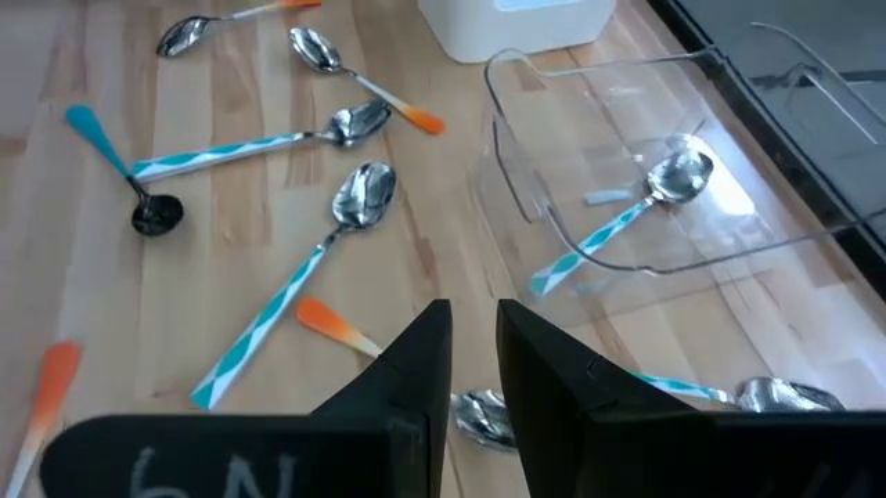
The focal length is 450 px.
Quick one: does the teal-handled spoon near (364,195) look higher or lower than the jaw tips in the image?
The teal-handled spoon near (364,195) is higher in the image.
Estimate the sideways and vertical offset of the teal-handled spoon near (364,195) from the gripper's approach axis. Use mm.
Move 66 millimetres to the left and 26 millimetres down.
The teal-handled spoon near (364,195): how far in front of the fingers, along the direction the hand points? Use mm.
223 millimetres ahead.
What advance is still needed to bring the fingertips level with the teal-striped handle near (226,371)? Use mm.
About 128 millimetres along the axis.
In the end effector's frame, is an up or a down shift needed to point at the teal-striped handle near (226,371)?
It's down in the gripper's frame.
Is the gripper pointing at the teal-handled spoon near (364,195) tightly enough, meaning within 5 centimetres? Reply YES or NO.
NO
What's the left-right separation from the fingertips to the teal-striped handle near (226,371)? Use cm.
13.9 centimetres to the left, approximately.
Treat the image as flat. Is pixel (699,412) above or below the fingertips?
Pixel (699,412) appears below the fingertips in the image.
